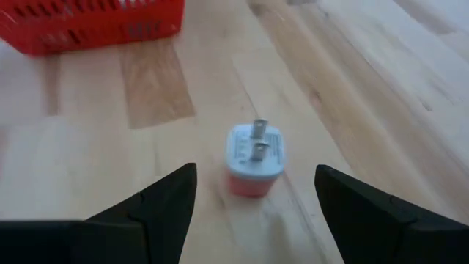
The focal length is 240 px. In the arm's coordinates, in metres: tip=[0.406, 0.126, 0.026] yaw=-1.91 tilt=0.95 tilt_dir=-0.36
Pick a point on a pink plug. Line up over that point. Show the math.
Pink plug: at (253, 159)
Going straight down, the gripper lands at: (256, 179)
Error right in the image ≈ -0.001 m
Error up in the image ≈ 0.009 m
Image right, in the arm's axes = (cos(yaw), sin(yaw)) = (cos(-1.91), sin(-1.91)) = (-0.333, -0.943)
Image up, in the arm's axes = (-sin(yaw), cos(yaw)) = (0.943, -0.333)
Move = error right × image right + error up × image up = -0.001 × (-0.333, -0.943) + 0.009 × (0.943, -0.333) = (0.009, -0.002) m
Target = tip + move = (0.406, 0.126) + (0.009, -0.002) = (0.415, 0.124) m
Length of the move = √(0.009² + (-0.002)²) = 0.009 m
Lined up before moving (within 0.02 m)? 0.009 < 0.02, so yes
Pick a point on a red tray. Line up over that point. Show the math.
Red tray: at (89, 26)
Going straight down, the gripper lands at: (256, 179)
Error right in the image ≈ -0.120 m
Error up in the image ≈ 0.118 m
Image right, in the arm's axes = (cos(yaw), sin(yaw)) = (cos(-1.91), sin(-1.91)) = (-0.333, -0.943)
Image up, in the arm's axes = (-sin(yaw), cos(yaw)) = (0.943, -0.333)
Move = error right × image right + error up × image up = -0.120 × (-0.333, -0.943) + 0.118 × (0.943, -0.333) = (0.151, 0.074) m
Target = tip + move = (0.406, 0.126) + (0.151, 0.074) = (0.557, 0.200) m
Length of the move = √(0.151² + 0.074²) = 0.168 m
Lined up before moving (within 0.02 m)? 0.168 ≥ 0.02, so no
